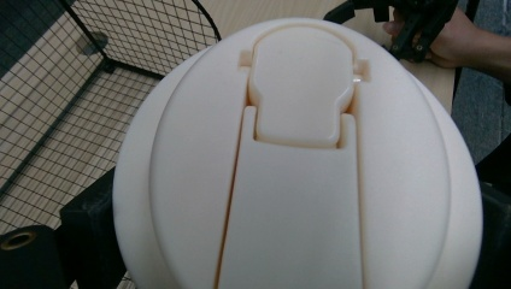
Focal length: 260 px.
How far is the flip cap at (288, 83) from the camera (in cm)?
6.8
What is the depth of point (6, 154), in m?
0.33
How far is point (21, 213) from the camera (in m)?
0.30
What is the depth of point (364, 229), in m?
0.05
